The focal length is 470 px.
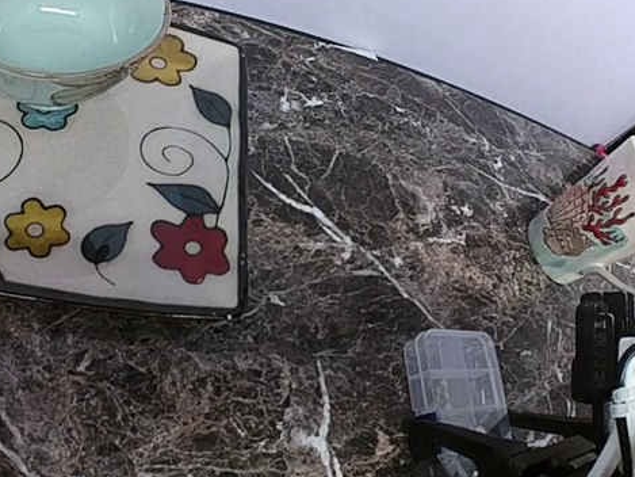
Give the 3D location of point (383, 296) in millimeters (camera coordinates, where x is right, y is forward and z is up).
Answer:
(43, 295, -37)

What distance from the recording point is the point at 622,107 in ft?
2.025

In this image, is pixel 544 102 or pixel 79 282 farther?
pixel 544 102

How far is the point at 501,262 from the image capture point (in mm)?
376

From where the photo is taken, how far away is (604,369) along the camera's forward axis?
6.86 inches

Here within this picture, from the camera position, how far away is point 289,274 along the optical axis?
10.56 inches

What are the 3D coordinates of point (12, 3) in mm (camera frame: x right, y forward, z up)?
(-170, 198, 131)

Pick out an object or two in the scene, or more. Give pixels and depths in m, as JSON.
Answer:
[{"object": "pale green bowl", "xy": [57, 11], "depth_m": 0.219}, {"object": "decorated mug", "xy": [605, 214], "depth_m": 0.337}, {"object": "flowered plate", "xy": [91, 187], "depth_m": 0.222}, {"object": "organizer", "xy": [454, 373], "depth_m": 0.285}]

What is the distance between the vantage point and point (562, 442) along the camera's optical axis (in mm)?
192

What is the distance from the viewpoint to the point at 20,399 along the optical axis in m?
0.167

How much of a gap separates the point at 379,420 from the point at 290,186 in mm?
156

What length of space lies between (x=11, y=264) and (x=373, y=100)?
31.7 cm

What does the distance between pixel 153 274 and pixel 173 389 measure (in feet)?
0.184

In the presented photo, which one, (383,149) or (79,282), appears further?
(383,149)

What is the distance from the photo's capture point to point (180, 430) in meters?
0.197

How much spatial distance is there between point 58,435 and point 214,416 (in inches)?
2.95

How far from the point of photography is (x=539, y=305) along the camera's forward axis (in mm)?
376

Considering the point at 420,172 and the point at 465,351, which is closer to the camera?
the point at 465,351
